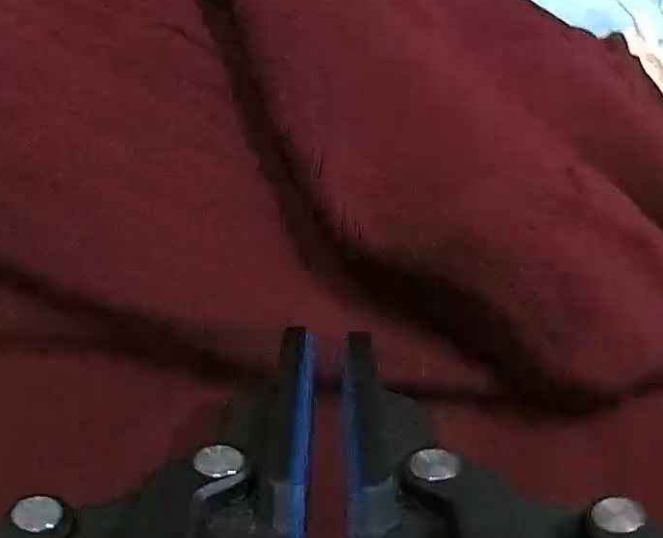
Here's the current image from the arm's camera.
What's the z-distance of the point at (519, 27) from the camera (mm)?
About 265 mm.

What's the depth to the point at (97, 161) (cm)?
I'd say 14.1 cm.

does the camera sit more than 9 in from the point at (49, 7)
no

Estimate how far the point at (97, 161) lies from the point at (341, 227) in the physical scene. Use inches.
It comes to 2.7 in.

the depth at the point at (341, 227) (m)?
It's roughly 0.165 m from the lens.

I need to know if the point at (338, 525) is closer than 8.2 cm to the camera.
no

